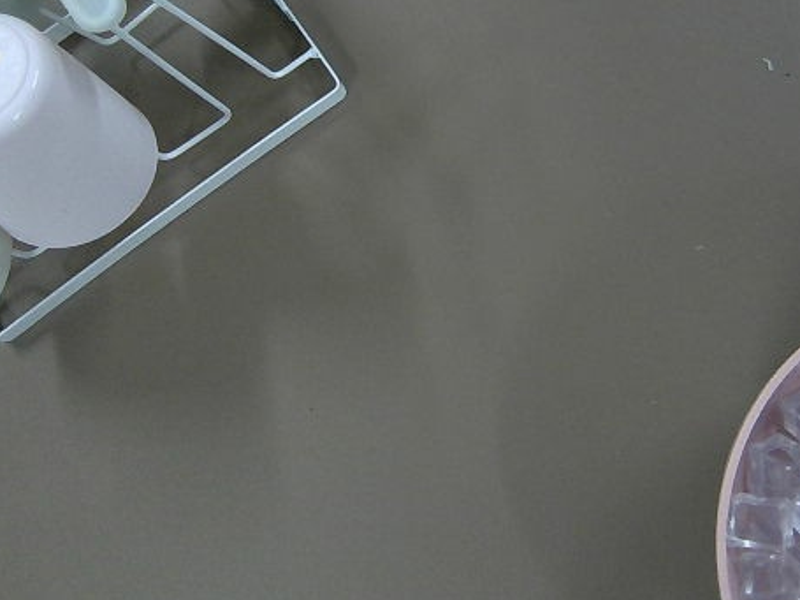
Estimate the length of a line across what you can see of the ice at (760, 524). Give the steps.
Real size: about 2.0 cm
Edge pixels: (757, 547), (764, 498)
Apparent size = sqrt((764 - 757)^2 + (547 - 498)^2) = 49 px
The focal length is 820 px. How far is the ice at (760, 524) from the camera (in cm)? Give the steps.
Depth = focal length * real size / apparent size = 820 * 2.0 / 49 = 33.5 cm
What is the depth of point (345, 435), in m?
0.412
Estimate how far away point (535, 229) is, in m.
0.424
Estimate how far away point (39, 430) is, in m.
0.423
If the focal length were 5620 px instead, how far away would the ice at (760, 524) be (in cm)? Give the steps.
Depth = focal length * real size / apparent size = 5620 * 2.0 / 49 = 229.4 cm
